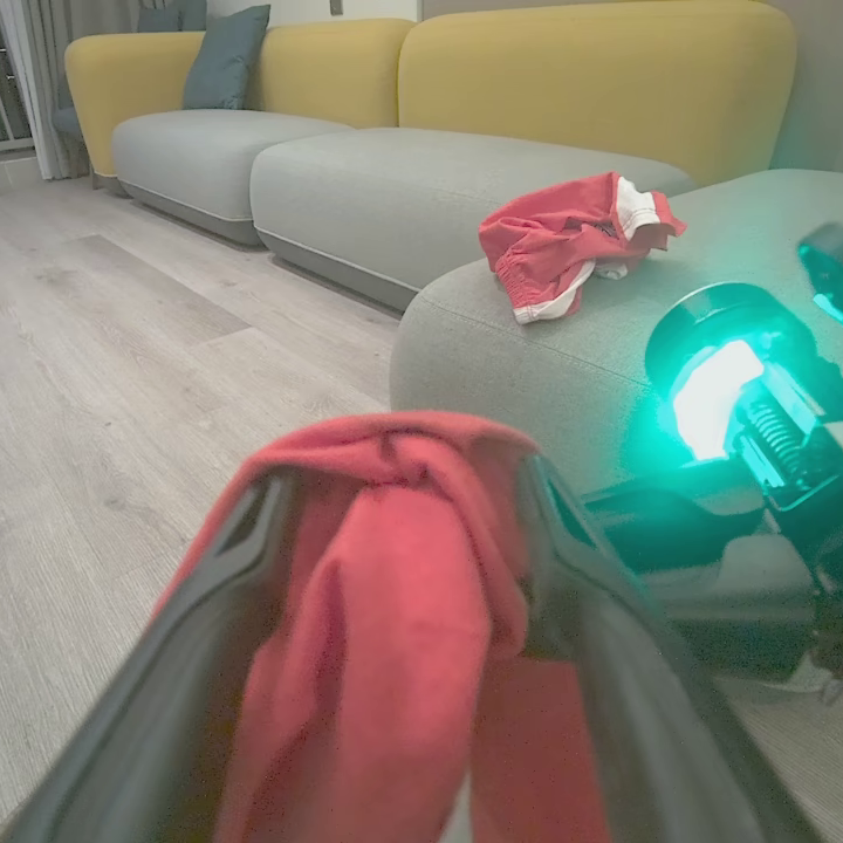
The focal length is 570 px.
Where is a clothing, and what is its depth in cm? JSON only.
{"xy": [573, 232], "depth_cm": 58.9}
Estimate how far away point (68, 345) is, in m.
1.42
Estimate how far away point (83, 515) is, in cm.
88.9
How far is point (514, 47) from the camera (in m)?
1.65
